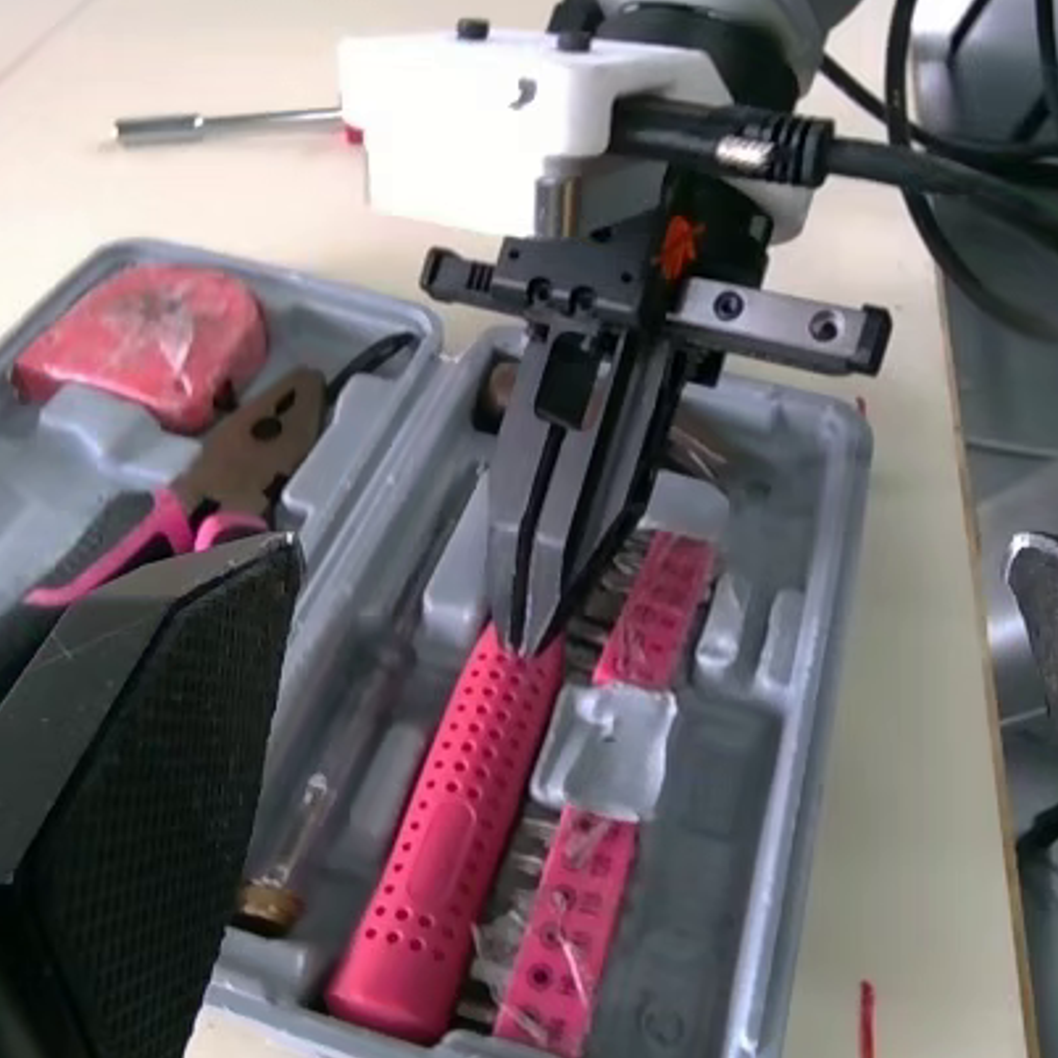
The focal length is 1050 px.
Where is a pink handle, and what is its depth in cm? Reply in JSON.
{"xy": [446, 830], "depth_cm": 20.1}
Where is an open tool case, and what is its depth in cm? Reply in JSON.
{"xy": [788, 648], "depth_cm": 23.1}
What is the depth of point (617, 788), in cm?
20.8
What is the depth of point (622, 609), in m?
0.238
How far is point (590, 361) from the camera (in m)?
0.224
